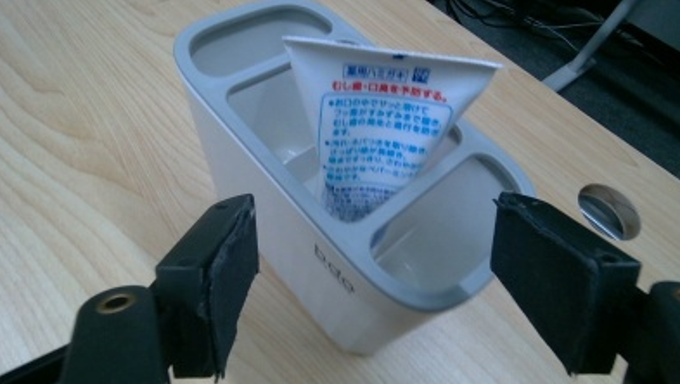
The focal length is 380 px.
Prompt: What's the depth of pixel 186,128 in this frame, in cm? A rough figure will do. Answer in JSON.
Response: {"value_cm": 27}

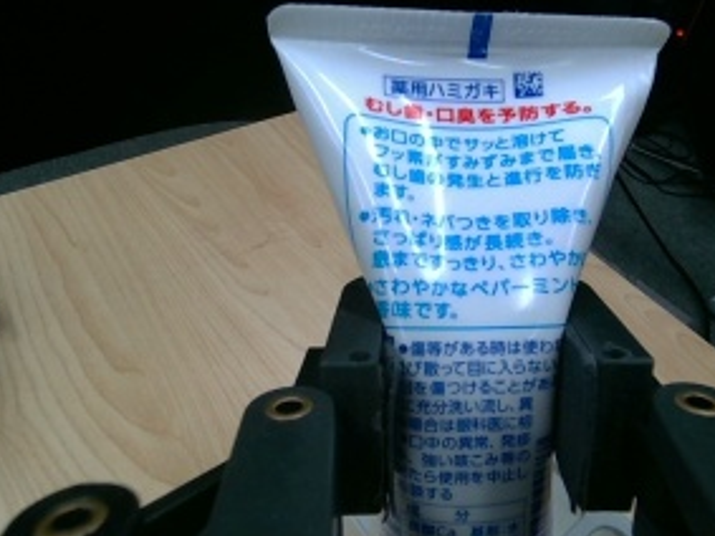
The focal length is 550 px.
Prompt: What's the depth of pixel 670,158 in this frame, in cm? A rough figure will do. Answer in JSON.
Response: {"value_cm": 174}

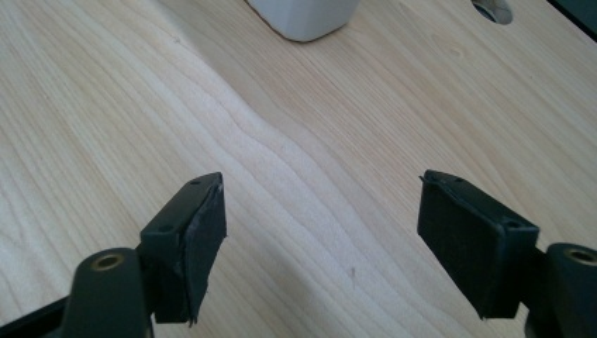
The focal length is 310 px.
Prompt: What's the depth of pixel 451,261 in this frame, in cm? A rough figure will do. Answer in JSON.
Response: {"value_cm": 8}

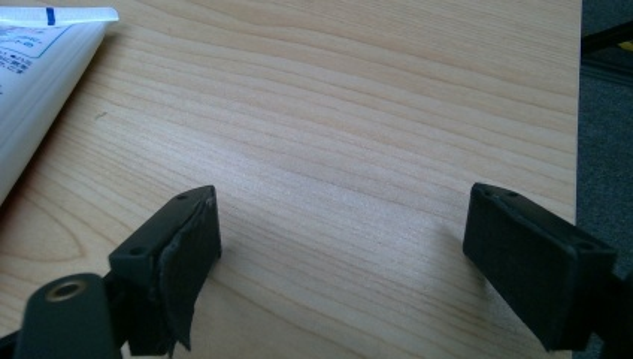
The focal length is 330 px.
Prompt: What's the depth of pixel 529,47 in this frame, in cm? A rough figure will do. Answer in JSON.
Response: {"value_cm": 15}

